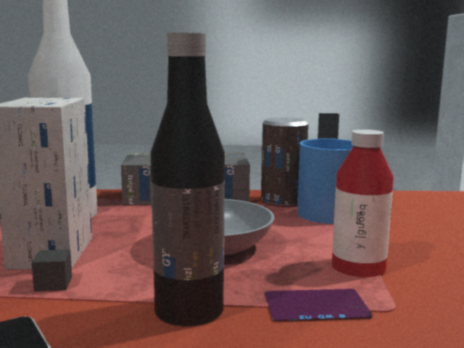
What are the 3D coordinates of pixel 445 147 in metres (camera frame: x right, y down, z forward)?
(0.971, -0.120, 2.401)

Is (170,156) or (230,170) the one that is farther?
(230,170)

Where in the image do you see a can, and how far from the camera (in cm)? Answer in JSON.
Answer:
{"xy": [281, 159], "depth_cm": 74.0}

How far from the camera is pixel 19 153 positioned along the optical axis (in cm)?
50.7

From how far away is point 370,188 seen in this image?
1.655 ft

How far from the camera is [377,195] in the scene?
0.507 metres

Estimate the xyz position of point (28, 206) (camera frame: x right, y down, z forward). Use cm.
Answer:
(-20.0, 3.2, 51.9)

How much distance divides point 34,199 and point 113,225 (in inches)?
6.48

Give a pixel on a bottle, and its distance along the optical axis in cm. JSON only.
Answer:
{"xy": [362, 208], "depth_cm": 51.0}

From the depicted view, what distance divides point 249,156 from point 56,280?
163.93 inches

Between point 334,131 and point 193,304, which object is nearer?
point 193,304

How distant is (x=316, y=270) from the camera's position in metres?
0.540

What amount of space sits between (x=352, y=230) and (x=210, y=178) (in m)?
0.181

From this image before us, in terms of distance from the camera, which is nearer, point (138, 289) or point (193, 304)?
point (193, 304)

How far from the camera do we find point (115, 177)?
12.557 ft

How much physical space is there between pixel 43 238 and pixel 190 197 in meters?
0.204

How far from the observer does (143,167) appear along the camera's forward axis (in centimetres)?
74.8

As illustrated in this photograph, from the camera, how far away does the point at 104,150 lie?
486.8 centimetres

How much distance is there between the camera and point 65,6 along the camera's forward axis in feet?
2.141
